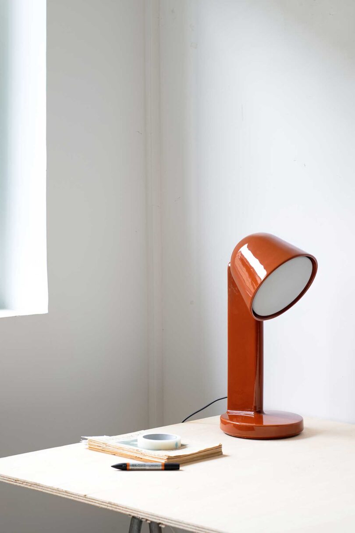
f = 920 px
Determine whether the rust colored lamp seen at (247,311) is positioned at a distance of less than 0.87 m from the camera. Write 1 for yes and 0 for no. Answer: 0
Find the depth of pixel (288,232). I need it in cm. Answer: 228.2 cm.
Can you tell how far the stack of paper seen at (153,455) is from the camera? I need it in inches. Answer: Looks like 69.7 in.
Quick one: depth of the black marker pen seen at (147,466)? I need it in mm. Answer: The black marker pen seen at (147,466) sits about 1735 mm away.
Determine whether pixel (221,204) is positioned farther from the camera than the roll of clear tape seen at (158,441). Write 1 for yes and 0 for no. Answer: 1
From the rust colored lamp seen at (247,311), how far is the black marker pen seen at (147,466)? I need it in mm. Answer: Looks like 486 mm.
